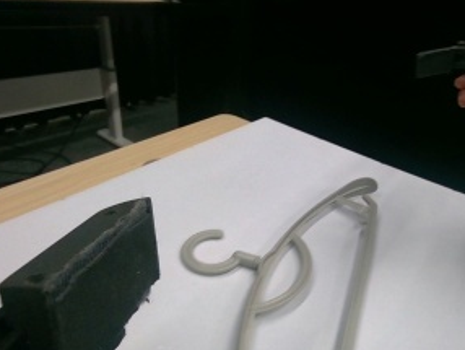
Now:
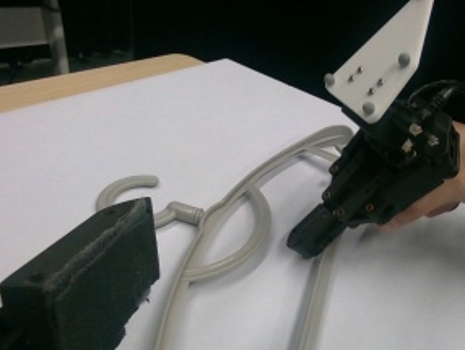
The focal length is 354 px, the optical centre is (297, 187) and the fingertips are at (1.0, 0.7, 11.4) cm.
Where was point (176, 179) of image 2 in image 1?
[236, 231]
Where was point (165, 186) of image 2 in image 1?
[228, 237]
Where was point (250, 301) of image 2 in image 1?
[301, 328]
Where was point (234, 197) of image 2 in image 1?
[283, 245]
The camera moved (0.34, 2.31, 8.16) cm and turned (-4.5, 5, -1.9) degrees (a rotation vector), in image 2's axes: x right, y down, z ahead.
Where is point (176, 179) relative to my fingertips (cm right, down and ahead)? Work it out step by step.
Match in image 1: (236, 231)
Lens distortion: small
With the camera's turn undone = (236, 231) rotated by (4.5, -5, 1.9) degrees = (203, 201)
Shift in x = 203 - 176 = 27 px
Pixels from centre = 203 - 297 = -94 px
Depth = (focal length * move right - pixels from centre * move ahead) / shift = (354 * 0.34 - (-94) * 8.16) / 27 = (120.36 - (-767.04)) / 27 = 887.4 / 27 = 32.9 cm
Right of the camera = (x - centre x) * depth / focal length = (176 - 297) * 32.9 / 354 = -11.2 cm
Down from the camera = (y - centre y) * depth / focal length = (179 - 187) * 32.9 / 354 = -0.7 cm
Offset = (right, down, depth) - fingertips = (-11.2, -0.7, 32.9) - (1.0, 0.7, 11.4) = (-12.2, -1.4, 21.5) cm
Is that point where the fingertips would close? no
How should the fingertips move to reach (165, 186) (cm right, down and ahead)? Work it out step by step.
Match in image 1: (228, 237)
Lens distortion: small
With the camera's turn undone = (228, 237) rotated by (4.5, -5, 1.9) degrees = (195, 207)
Shift in x = 195 - 165 = 30 px
Pixels from centre = 195 - 297 = -102 px
Depth = (focal length * move right - pixels from centre * move ahead) / shift = (354 * 0.34 - (-102) * 8.16) / 30 = (120.36 - (-832.32)) / 30 = 952.68 / 30 = 31.8 cm
Right of the camera = (x - centre x) * depth / focal length = (165 - 297) * 31.8 / 354 = -11.9 cm
Down from the camera = (y - centre y) * depth / focal length = (186 - 187) * 31.8 / 354 = -0.1 cm
Offset = (right, down, depth) - fingertips = (-11.9, -0.1, 31.8) - (1.0, 0.7, 11.4) = (-12.9, -0.8, 20.4) cm
Is that point where the fingertips would close? no
